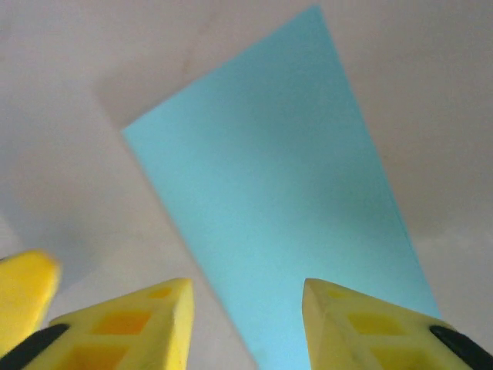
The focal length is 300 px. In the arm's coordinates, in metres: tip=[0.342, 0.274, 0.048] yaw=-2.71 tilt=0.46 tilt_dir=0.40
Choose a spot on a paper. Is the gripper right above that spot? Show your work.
Paper: pixel (277, 208)
Going straight down, the gripper lands at: (289, 233)
Gap right in the picture ≈ -0.005 m
Gap up in the picture ≈ 0.010 m
Picture right, in the arm's axes = (cos(yaw), sin(yaw)) = (cos(-2.71), sin(-2.71)) = (-0.908, -0.418)
Picture up, in the arm's axes = (-sin(yaw), cos(yaw)) = (0.418, -0.908)
Move = gap right * picture right + gap up * picture up = -0.005 * (-0.908, -0.418) + 0.010 * (0.418, -0.908) = (0.009, -0.007) m
New position = tip + move = (0.342, 0.274) + (0.009, -0.007) = (0.351, 0.267) m
Length of the move = sqrt(0.009^2 + (-0.007)^2) = 0.011 m
Lined up (within 0.02 m)? 0.011 < 0.02, so yes
